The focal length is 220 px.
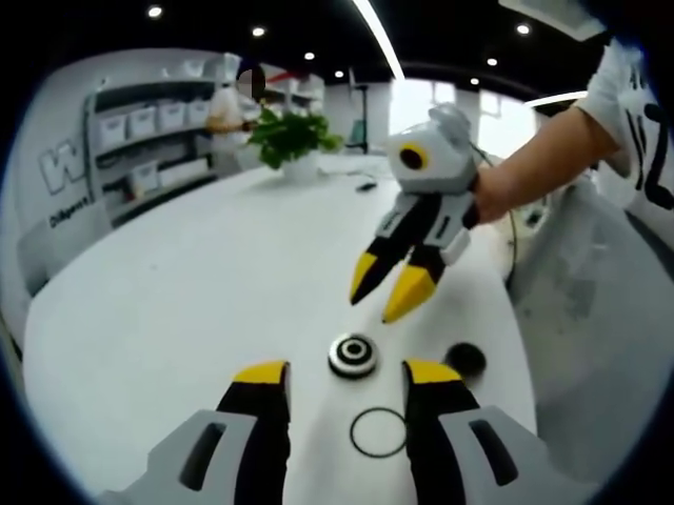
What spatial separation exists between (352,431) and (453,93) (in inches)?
210.00

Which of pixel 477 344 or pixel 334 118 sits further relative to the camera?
pixel 334 118

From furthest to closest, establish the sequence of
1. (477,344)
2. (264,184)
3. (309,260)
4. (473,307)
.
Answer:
(264,184)
(309,260)
(473,307)
(477,344)

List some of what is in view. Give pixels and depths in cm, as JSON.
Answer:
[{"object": "wheel", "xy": [353, 355], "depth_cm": 17.3}]

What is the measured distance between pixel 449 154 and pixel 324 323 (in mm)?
203

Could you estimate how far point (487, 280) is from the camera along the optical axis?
0.936 feet

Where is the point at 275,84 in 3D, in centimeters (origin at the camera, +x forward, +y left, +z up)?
(265.3, 107.9, 275.3)

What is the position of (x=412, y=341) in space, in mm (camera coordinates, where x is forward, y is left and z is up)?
(204, -68, -83)

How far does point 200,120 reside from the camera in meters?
1.57

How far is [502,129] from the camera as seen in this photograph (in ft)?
10.75

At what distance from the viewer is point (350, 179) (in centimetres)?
86.0

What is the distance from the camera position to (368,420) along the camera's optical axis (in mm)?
137

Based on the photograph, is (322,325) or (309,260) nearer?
(322,325)

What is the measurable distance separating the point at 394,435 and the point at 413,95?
5140 millimetres

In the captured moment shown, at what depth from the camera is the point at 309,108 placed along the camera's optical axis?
136.43 inches

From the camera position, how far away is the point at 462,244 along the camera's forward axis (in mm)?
164

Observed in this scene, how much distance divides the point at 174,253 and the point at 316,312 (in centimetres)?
34.4

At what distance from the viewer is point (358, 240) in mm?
393
